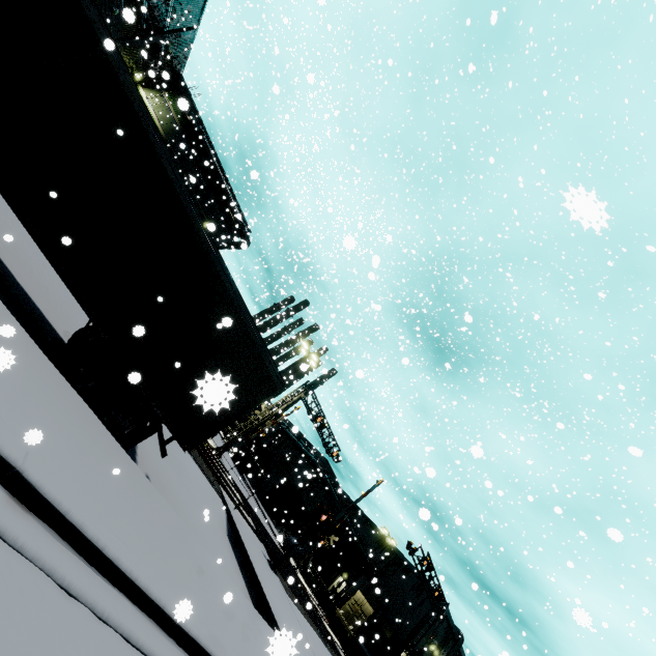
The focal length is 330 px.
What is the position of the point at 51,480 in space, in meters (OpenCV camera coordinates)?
(-2.94, 1.62, 3.49)

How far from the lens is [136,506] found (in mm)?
5258

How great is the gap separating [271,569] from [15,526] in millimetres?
16412

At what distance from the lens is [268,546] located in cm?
2150

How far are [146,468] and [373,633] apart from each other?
37.9 meters

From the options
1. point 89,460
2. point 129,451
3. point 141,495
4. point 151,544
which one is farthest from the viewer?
point 129,451

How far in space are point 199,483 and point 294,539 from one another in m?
7.28

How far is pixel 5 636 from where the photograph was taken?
2424 millimetres

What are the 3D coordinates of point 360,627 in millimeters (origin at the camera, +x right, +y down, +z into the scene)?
(3053, 28998, 31999)

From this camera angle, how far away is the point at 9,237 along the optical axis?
8.17 m

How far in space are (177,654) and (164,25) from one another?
34632 millimetres

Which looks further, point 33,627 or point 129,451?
point 129,451

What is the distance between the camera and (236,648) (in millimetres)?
5798

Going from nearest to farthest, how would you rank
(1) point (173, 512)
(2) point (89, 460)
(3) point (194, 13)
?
(2) point (89, 460)
(1) point (173, 512)
(3) point (194, 13)

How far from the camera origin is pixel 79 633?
3.08 meters

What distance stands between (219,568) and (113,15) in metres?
30.8

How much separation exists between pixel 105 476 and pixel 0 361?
435 cm

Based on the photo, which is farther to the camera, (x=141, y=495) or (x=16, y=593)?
(x=141, y=495)

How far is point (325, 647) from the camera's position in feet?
70.6

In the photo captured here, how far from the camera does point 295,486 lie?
153 feet

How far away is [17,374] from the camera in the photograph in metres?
4.18

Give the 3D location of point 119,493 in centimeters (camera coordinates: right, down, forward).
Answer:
(-314, 250, 497)

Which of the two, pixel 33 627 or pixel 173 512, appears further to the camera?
pixel 173 512
